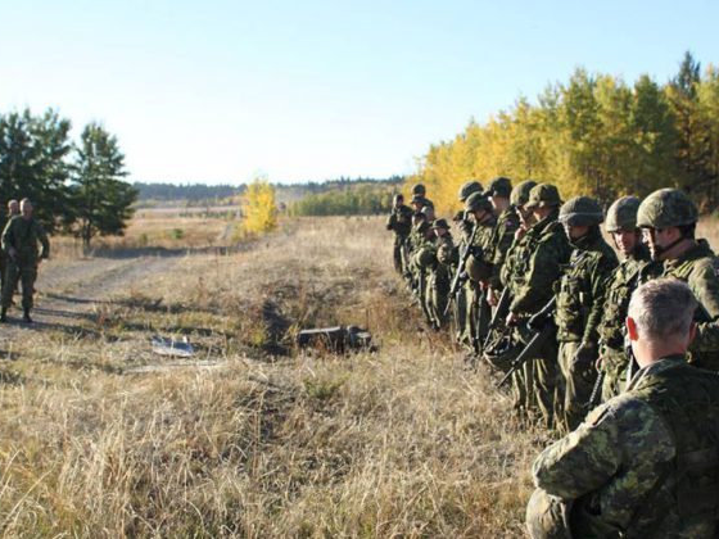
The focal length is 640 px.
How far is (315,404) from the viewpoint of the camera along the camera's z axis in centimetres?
523

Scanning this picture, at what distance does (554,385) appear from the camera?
489 cm

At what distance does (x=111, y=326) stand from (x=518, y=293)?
643cm

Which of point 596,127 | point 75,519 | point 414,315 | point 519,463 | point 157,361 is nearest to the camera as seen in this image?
point 75,519

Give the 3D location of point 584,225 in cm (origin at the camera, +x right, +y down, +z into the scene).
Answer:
(157, -31, 435)

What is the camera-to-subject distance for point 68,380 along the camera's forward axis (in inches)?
239

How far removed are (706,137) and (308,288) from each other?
29.3 meters

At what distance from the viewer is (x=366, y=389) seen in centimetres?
555

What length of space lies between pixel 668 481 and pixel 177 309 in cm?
993

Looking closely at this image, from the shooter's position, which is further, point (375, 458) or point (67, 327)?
point (67, 327)

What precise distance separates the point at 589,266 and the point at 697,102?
36.8m

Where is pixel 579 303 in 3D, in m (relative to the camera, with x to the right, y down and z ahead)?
(1.53, 0.24, 4.33)

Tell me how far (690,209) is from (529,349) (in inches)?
70.2

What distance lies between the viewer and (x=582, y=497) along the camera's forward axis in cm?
194

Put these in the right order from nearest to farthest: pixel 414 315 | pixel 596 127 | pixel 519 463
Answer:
pixel 519 463
pixel 414 315
pixel 596 127

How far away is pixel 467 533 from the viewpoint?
3.39m

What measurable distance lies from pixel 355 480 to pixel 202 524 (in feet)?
2.83

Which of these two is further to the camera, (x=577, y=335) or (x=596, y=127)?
(x=596, y=127)

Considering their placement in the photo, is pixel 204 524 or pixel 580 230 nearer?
pixel 204 524

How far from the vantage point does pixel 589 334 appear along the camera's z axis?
4.03m

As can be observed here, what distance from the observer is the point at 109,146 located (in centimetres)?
2901

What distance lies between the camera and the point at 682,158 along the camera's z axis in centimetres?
3335

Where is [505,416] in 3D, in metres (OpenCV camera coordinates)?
(1.18, 1.19, 5.09)
